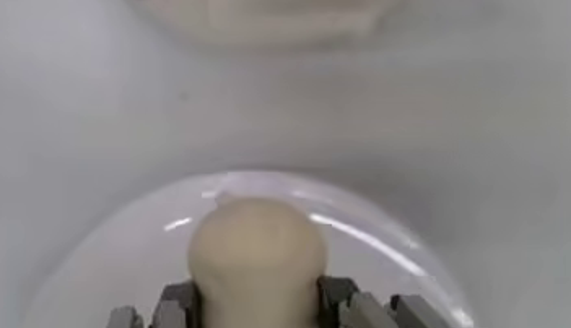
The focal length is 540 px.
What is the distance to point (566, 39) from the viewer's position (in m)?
0.425

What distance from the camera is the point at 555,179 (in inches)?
16.00

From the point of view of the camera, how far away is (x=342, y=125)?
15.50 inches

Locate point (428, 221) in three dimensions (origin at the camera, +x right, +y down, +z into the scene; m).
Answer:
(0.100, 0.041, 0.390)

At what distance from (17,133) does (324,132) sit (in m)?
0.219

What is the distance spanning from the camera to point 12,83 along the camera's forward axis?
0.366 m

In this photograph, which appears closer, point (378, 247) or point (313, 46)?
point (378, 247)

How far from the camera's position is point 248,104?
15.25 inches

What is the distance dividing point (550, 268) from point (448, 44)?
177 mm

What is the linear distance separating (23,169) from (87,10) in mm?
125

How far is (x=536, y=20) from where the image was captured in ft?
1.395

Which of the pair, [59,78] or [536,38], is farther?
[536,38]

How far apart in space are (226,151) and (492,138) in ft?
0.634

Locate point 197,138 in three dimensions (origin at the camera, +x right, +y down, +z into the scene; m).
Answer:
(-0.063, -0.018, 0.378)

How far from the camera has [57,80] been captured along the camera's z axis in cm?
37.1

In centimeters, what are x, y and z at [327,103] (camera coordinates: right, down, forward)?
(2.9, -4.4, 39.5)

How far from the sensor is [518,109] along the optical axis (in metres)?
0.412

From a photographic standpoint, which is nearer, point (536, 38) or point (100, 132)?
point (100, 132)

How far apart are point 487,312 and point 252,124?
209mm

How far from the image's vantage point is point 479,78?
0.413m

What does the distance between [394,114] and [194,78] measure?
14.8 cm
